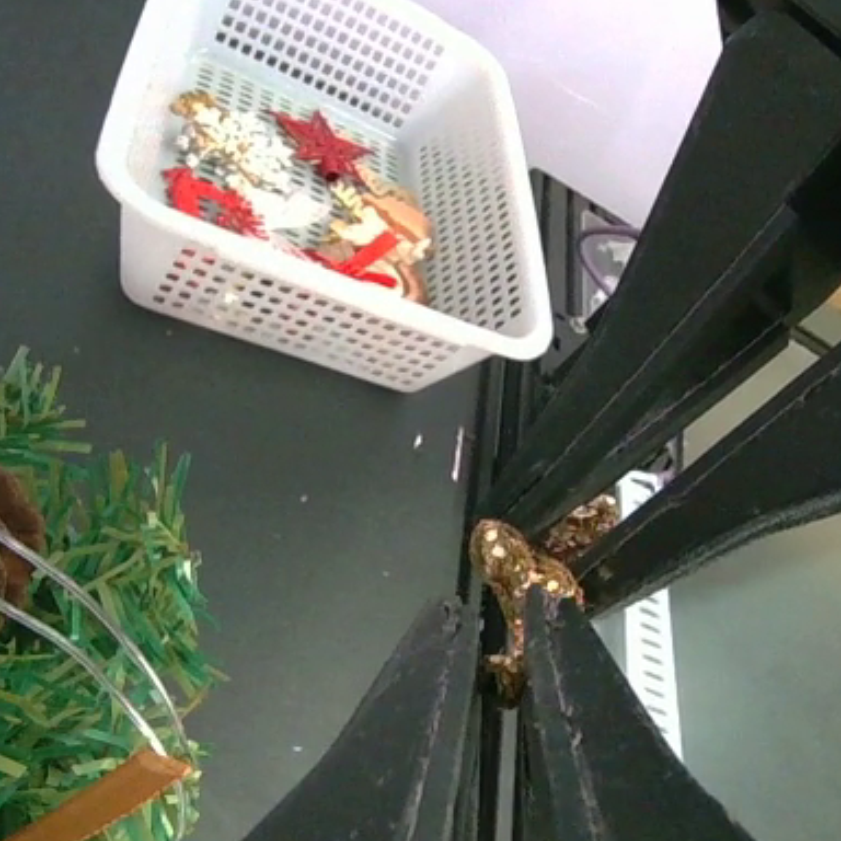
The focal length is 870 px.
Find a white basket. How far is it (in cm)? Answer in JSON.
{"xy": [257, 20], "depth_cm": 65.8}
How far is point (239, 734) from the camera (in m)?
0.378
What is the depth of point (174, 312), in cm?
47.9
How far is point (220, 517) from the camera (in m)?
0.437
